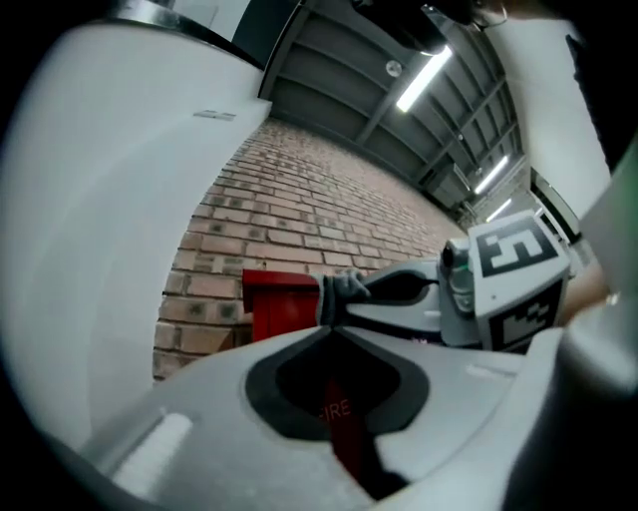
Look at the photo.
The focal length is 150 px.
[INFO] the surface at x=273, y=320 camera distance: 0.146 metres
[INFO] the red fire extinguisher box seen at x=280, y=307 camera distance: 0.158 metres
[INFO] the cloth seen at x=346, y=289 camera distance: 0.152 metres
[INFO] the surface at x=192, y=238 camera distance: 0.330 metres
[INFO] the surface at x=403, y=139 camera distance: 1.843 metres
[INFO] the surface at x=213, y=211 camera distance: 0.404 metres
